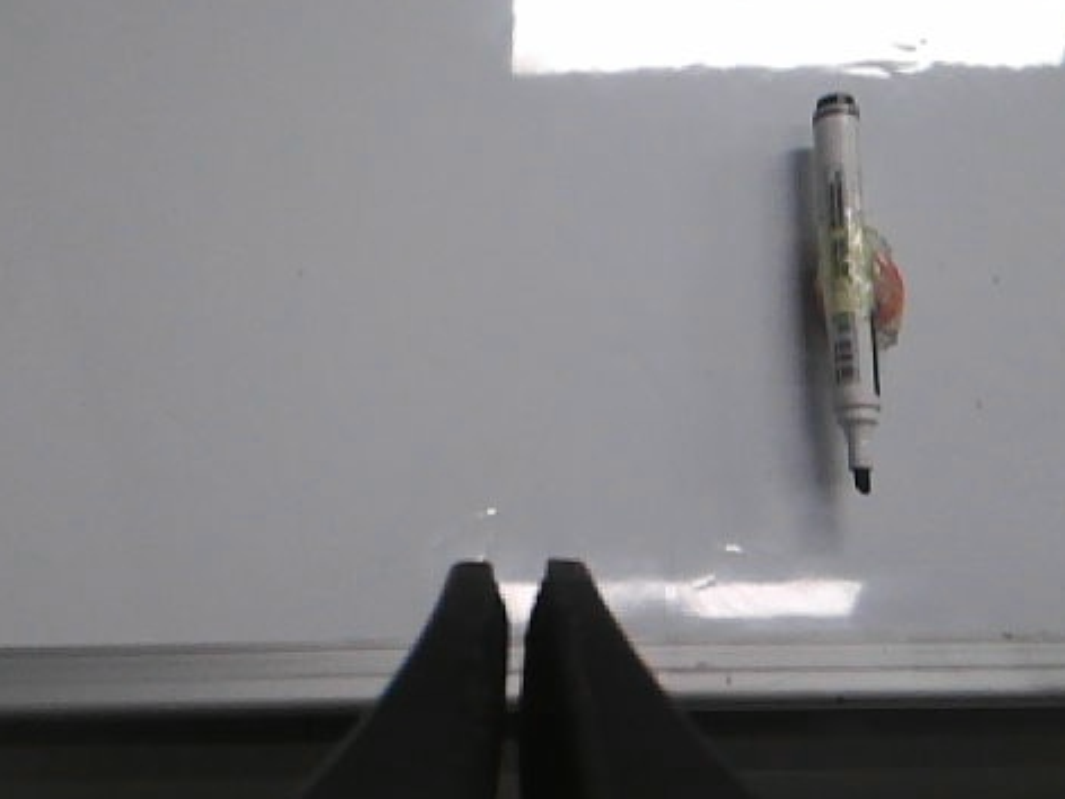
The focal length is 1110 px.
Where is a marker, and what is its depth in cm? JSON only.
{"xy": [847, 269], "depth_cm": 35.5}
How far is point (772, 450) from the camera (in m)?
0.359
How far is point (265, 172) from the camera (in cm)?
37.8
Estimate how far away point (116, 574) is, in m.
0.331
